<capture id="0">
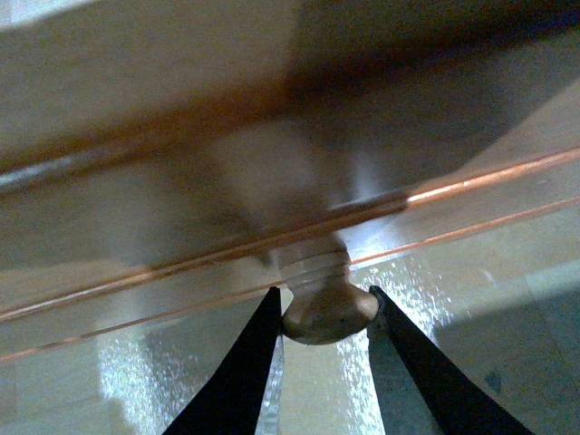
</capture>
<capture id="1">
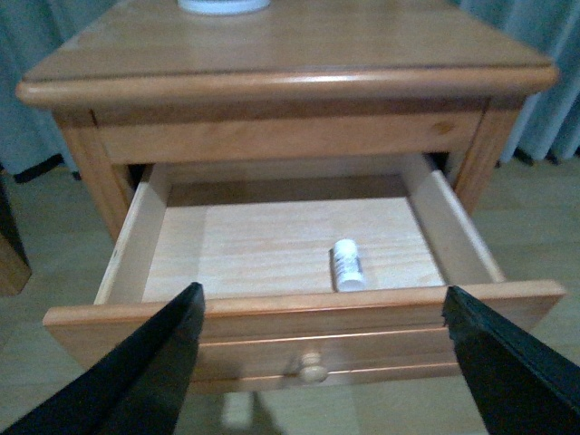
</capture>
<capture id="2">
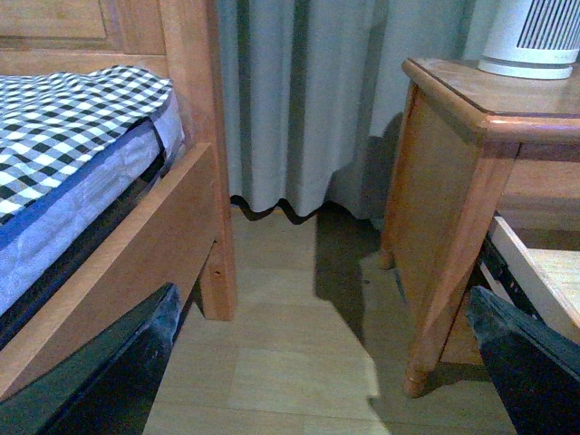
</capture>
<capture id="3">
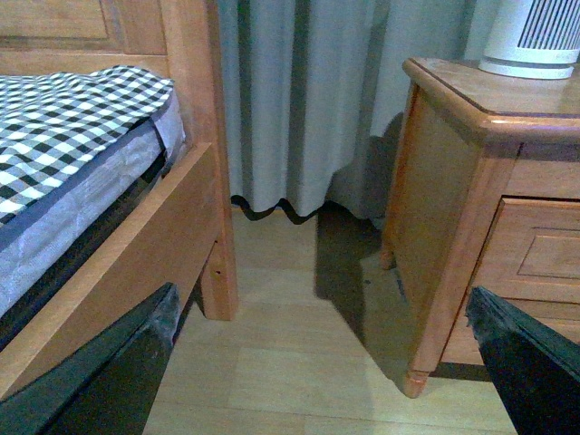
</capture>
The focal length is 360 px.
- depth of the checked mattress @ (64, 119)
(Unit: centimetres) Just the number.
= 32.7
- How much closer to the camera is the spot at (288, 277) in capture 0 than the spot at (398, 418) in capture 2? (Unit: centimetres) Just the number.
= 49.1
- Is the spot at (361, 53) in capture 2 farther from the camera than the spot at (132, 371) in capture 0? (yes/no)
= yes
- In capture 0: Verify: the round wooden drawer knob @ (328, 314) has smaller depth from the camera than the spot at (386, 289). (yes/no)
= yes
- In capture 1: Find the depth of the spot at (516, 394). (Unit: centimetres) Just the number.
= 7.4
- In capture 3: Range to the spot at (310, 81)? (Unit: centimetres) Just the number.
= 83.5
